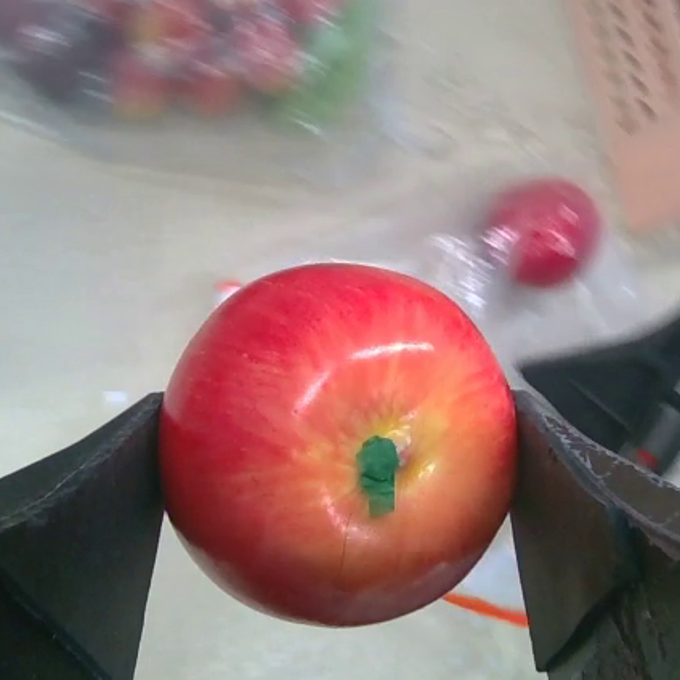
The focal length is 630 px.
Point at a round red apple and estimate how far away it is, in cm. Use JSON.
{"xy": [337, 440], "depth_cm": 10.7}
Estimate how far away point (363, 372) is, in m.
0.11
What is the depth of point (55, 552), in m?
0.08
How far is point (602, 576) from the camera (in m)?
0.08
